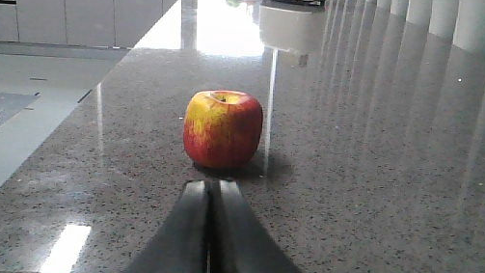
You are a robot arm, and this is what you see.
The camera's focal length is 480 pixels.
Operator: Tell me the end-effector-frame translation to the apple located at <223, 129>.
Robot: right: 1.2 centimetres; down: 10.5 centimetres; forward: 27.1 centimetres
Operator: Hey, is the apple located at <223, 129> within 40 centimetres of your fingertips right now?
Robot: yep
